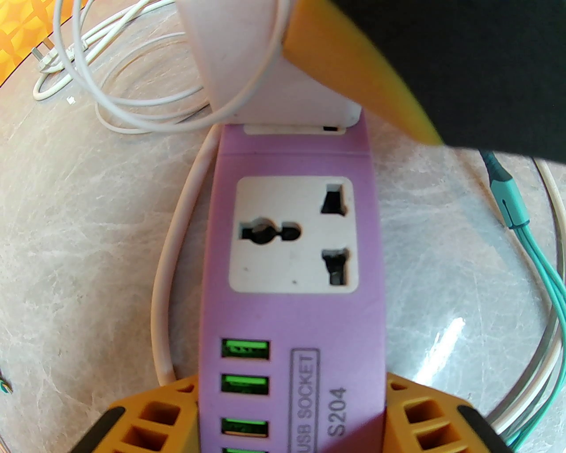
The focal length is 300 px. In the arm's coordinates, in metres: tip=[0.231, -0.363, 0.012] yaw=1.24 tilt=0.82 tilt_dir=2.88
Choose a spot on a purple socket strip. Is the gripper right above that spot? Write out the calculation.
Purple socket strip: at (291, 318)
Going straight down, the gripper lands at: (267, 373)
Error right in the image ≈ 0.009 m
Error up in the image ≈ 0.018 m
Image right, in the arm's axes = (cos(yaw), sin(yaw)) = (cos(1.24), sin(1.24)) = (0.325, 0.946)
Image up, in the arm's axes = (-sin(yaw), cos(yaw)) = (-0.946, 0.325)
Move = error right * image right + error up * image up = 0.009 * (0.325, 0.946) + 0.018 * (-0.946, 0.325) = (-0.014, 0.014) m
Target = tip + move = (0.231, -0.363) + (-0.014, 0.014) = (0.217, -0.349) m
Distance to move = sqrt((-0.014)^2 + 0.014^2) = 0.01980 m
Lined up (within 0.02 m)? 0.01980 < 0.02, so yes
